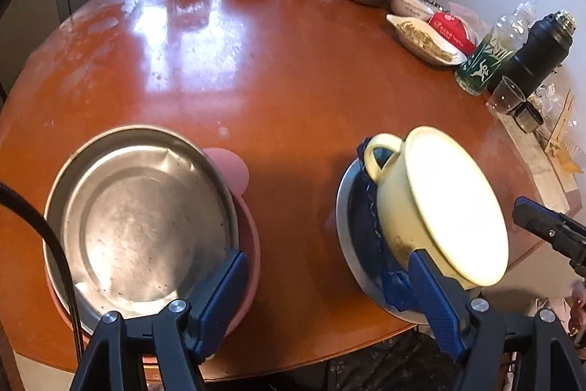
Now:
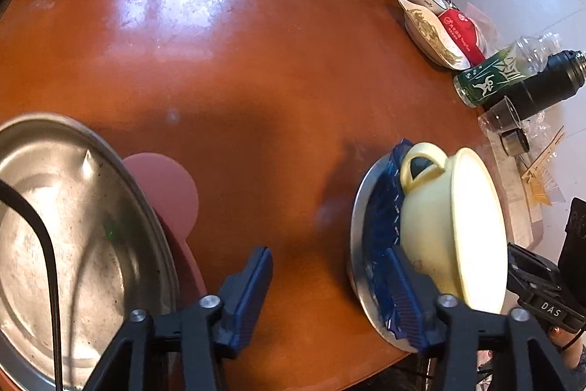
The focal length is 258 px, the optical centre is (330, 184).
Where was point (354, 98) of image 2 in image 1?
[364, 106]
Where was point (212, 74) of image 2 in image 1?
[250, 104]
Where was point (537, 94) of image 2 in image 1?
[533, 65]
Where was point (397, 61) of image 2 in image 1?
[397, 71]
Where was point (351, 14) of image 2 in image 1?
[349, 40]
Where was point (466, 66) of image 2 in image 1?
[462, 60]
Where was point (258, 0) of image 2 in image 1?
[271, 45]
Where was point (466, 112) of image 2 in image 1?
[473, 101]
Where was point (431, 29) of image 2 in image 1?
[424, 35]
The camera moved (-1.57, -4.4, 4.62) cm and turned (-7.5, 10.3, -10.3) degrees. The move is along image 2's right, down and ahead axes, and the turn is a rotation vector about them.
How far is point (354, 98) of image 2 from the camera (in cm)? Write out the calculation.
In image 1: (364, 106)
Lens distortion: small
With the camera's turn undone = (364, 106) rotated by (7.5, -10.3, 10.3) degrees = (335, 72)
Parallax in y = 72 - 98 = -26 px
Pixels from centre = 72 - 184 = -112 px
Depth = (focal length * move down - pixels from centre * move ahead) / parallax = (258 * (-4.4) - (-112) * 4.62) / (-26) = (-1135.2 - (-517.44)) / (-26) = -617.76 / (-26) = 23.8 cm
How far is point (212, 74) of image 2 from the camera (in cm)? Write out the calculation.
In image 1: (250, 104)
Lens distortion: too large to triangulate
Estimated depth ~ 16.1 cm
